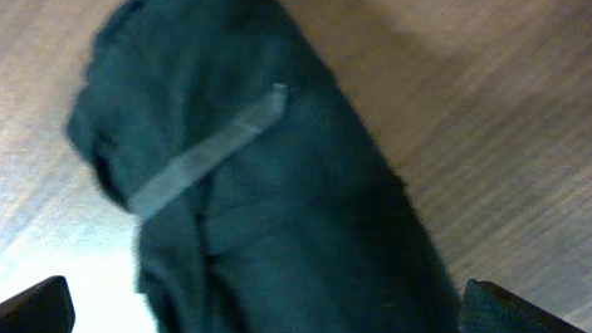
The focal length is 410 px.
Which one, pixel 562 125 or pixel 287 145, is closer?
pixel 287 145

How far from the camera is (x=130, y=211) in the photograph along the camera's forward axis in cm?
17.1

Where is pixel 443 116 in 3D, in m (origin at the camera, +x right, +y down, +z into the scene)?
(0.064, -0.022, 0.179)

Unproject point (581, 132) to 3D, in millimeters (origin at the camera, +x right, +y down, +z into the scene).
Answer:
(110, -13, 161)

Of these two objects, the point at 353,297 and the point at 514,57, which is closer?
the point at 353,297

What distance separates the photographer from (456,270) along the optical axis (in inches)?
6.90

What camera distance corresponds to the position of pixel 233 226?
0.144m

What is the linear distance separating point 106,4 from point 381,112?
0.194 m

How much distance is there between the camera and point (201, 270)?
14.4 cm

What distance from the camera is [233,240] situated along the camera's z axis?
14.4 cm

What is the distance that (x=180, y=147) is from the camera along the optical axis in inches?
6.12

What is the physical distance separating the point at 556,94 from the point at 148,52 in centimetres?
16.7

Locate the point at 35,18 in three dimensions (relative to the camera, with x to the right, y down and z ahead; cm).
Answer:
(-18.9, -10.8, 28.1)

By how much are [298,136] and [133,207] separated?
78 millimetres

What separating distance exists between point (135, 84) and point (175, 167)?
0.044m

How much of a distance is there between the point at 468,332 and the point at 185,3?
15.5 centimetres

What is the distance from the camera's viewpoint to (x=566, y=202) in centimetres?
16.3

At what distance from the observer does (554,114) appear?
164mm

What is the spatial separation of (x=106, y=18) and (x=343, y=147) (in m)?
0.203

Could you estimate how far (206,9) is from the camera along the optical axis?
0.546ft

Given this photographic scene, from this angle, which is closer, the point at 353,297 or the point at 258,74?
the point at 353,297

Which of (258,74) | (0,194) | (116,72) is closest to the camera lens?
(258,74)

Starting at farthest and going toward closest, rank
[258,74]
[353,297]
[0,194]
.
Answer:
[0,194] → [258,74] → [353,297]
